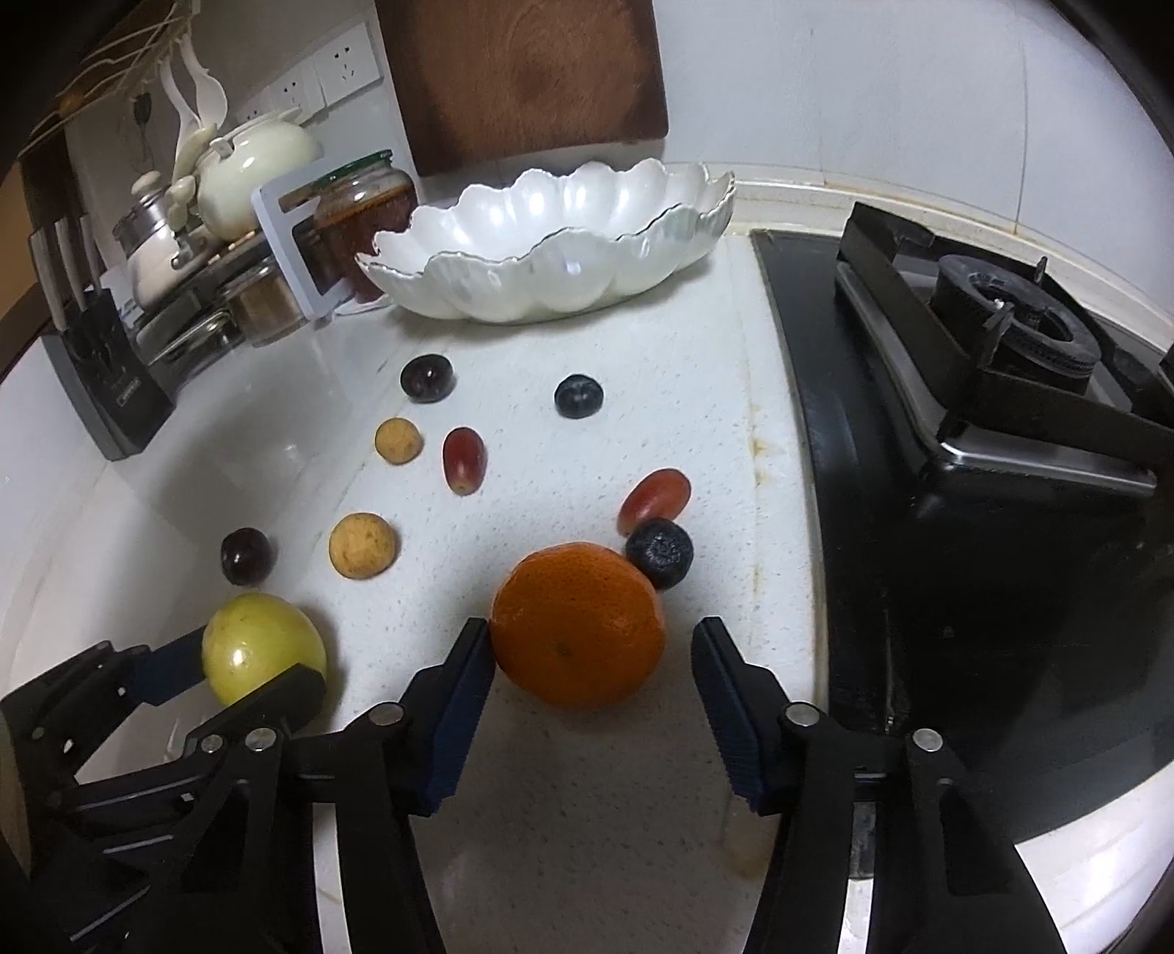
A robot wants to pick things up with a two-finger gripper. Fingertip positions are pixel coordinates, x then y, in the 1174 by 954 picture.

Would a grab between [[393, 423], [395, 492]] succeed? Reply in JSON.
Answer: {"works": true}

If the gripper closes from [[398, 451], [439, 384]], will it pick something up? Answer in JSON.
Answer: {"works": false, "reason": "finger_hits_object"}

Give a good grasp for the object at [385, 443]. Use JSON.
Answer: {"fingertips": [[368, 448], [445, 447]]}

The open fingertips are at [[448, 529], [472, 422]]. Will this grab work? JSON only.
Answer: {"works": true}

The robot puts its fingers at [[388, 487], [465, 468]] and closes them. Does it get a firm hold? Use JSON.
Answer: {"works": false, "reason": "finger_hits_object"}

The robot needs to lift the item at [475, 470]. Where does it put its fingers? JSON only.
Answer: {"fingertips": [[428, 477], [510, 459]]}

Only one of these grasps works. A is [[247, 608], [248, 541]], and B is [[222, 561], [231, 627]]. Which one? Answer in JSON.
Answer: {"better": "A", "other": "slips"}

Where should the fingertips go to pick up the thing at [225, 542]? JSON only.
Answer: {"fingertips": [[211, 604], [303, 528]]}

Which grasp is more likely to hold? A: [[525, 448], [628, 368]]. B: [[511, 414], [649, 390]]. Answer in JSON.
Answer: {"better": "B", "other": "blocked"}

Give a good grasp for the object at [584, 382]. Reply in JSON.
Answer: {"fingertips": [[544, 406], [616, 398]]}

